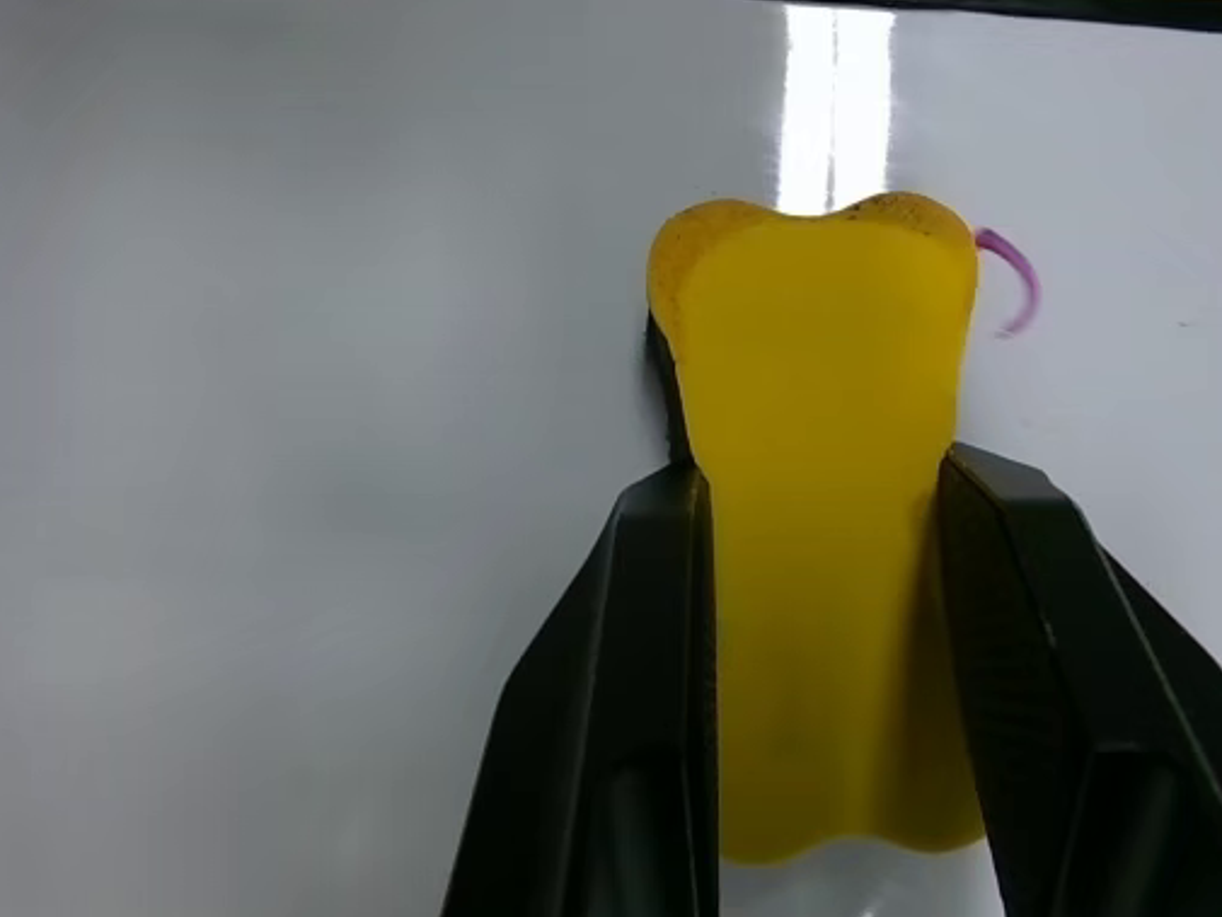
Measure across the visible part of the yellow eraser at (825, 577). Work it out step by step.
Physical span ≈ 6.2 cm
Endpoints: (810, 217), (837, 838)
Apparent span = √((837 - 810)² + (838 - 217)²) = 622 px
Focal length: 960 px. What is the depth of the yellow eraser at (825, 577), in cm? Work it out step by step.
Distance = focal length × physical span / apparent span = 960 × 6.2 / 622 = 9.6 cm
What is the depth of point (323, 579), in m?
0.114
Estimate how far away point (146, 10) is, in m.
0.117
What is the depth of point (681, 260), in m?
0.097
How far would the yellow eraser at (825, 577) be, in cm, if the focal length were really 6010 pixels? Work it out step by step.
Distance = focal length × physical span / apparent span = 6010 × 6.2 / 622 = 59.9 cm
